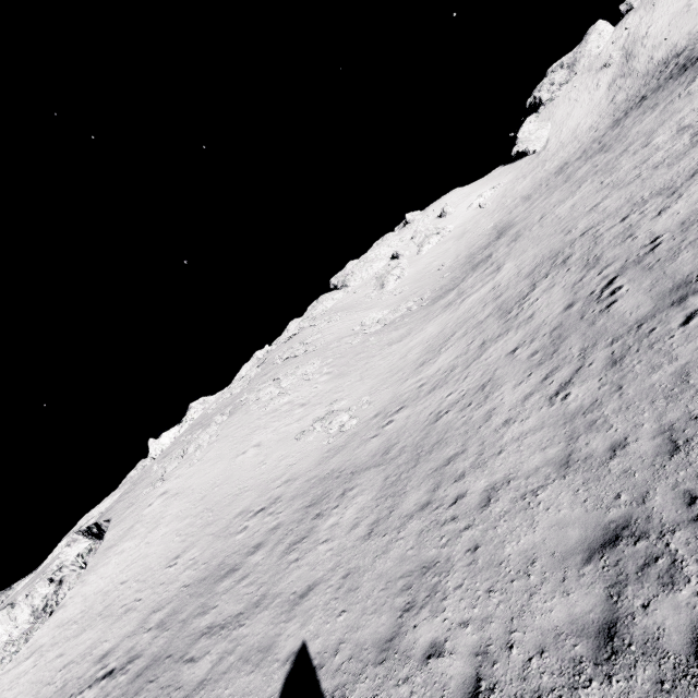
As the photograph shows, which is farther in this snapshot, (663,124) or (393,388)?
(663,124)

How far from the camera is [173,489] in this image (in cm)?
2714

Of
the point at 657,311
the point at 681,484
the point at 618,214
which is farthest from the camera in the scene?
the point at 618,214

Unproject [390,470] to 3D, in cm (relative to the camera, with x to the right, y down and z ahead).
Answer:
(169, 490, 1406)

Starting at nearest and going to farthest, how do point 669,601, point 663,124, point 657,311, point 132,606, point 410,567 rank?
point 669,601 → point 410,567 → point 657,311 → point 132,606 → point 663,124

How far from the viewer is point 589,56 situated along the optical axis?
258 feet

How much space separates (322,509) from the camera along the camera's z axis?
48.1 ft

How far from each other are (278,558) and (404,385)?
11.9m

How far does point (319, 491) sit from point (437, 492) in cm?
711

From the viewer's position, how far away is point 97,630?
1662cm

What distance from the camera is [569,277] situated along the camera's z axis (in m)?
18.5

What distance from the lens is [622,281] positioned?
1420 centimetres

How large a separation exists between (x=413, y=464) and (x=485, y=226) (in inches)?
2318

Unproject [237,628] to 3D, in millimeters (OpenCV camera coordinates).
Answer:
(-3513, 8792, 10969)

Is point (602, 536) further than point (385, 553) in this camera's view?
No

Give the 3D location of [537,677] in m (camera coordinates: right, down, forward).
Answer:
(2.80, 4.89, 5.19)

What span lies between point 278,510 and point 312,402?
11497mm

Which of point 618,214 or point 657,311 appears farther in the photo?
point 618,214

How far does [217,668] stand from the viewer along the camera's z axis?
32.4 ft

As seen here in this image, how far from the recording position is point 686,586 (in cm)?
498

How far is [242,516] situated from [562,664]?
16.5 metres

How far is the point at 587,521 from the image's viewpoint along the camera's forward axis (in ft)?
22.5

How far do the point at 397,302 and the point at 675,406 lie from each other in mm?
40625
